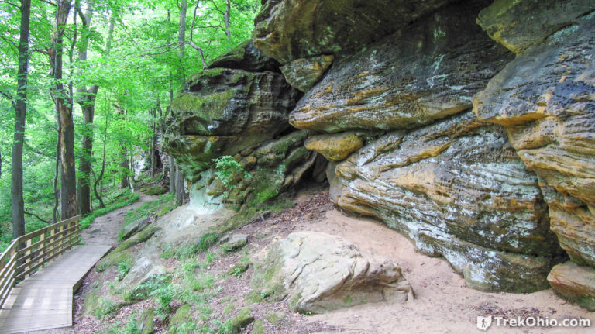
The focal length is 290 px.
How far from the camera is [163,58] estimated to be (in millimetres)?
11625

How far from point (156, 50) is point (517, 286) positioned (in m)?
13.5

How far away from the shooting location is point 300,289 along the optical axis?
16.5ft

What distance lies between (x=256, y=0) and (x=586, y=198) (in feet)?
45.8

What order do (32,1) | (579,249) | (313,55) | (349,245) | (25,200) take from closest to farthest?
(579,249), (349,245), (313,55), (32,1), (25,200)

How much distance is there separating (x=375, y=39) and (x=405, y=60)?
1.06m

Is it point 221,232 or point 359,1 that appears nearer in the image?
point 359,1

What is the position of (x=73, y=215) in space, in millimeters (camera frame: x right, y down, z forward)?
(-9623, 2061, 12359)

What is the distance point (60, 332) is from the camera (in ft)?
20.7

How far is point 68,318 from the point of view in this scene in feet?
22.2

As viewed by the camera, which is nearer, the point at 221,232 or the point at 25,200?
the point at 221,232

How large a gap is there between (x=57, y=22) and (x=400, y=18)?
41.8 ft

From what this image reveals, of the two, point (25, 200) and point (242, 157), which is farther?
point (25, 200)

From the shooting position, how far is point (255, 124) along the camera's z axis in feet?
31.4

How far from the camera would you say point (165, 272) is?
7.45m

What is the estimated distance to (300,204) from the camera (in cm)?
962

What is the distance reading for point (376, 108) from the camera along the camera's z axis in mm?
6512

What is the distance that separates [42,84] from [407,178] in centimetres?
1267

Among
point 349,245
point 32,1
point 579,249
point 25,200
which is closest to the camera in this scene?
point 579,249

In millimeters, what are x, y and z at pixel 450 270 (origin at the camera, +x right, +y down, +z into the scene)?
(2998, 2034, 5645)

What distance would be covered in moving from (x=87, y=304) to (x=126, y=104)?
35.9 feet

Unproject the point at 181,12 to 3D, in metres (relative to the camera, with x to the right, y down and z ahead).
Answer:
(-5.38, -7.19, 13.38)

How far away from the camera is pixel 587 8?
3.69m
